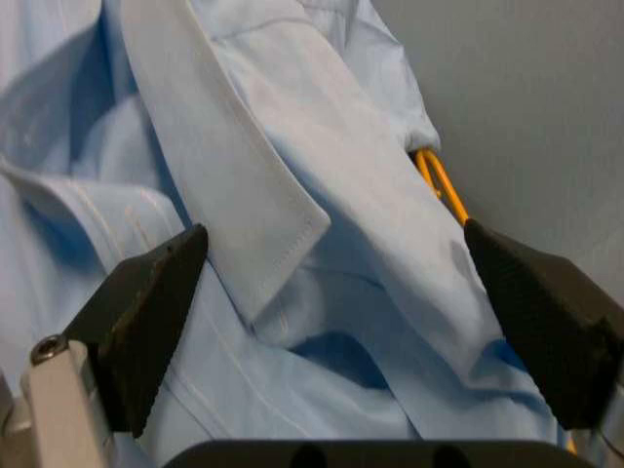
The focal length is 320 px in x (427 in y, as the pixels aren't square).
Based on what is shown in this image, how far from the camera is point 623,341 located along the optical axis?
67 mm

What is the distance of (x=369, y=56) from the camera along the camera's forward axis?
43.0cm

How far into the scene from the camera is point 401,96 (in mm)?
439

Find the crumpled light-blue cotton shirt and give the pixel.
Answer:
[292, 195]
